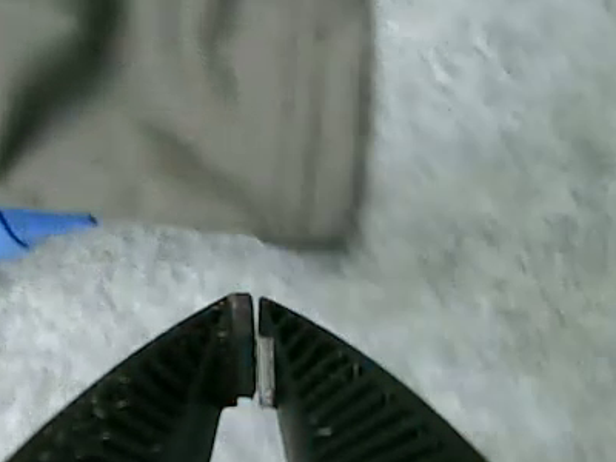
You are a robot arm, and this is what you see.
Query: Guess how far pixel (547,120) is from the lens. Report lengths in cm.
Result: Roughly 17.1 centimeters.
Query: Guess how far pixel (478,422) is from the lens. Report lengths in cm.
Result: Roughly 17.7 centimeters.
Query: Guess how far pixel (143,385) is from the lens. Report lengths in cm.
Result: Roughly 10.3 centimeters.
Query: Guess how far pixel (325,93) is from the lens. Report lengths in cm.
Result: Roughly 16.1 centimeters.
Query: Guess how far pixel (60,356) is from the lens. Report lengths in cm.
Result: Roughly 16.6 centimeters.
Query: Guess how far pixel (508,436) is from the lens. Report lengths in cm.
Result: Roughly 17.8 centimeters.
